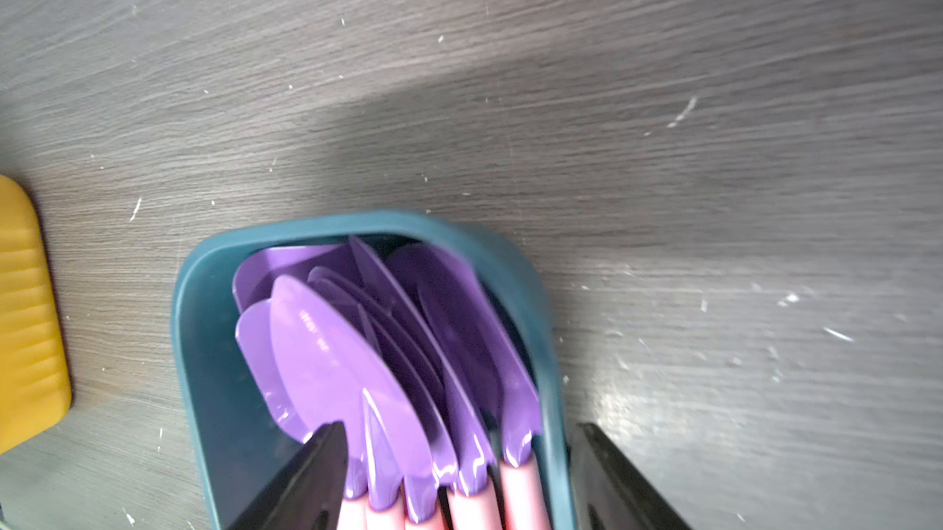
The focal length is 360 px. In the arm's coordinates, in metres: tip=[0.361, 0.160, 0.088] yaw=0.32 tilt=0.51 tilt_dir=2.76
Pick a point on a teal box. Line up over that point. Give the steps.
Teal box: at (206, 357)
Going straight down, the gripper lands at: (530, 332)
Error right in the picture ≈ -0.121 m
Error up in the picture ≈ -0.005 m
Picture right, in the arm's axes = (cos(yaw), sin(yaw)) = (cos(0.32), sin(0.32)) = (0.949, 0.315)
Picture up, in the arm's axes = (-sin(yaw), cos(yaw)) = (-0.315, 0.949)
Move = error right × picture right + error up × picture up = -0.121 × (0.949, 0.315) + (-0.005) × (-0.315, 0.949) = (-0.113, -0.043) m
Goal = tip + move = (0.361, 0.160) + (-0.113, -0.043) = (0.248, 0.117) m
Distance to move = √((-0.113)² + (-0.043)²) = 0.121 m
Lined up before moving (within 0.02 m)? 0.121 ≥ 0.02, so no
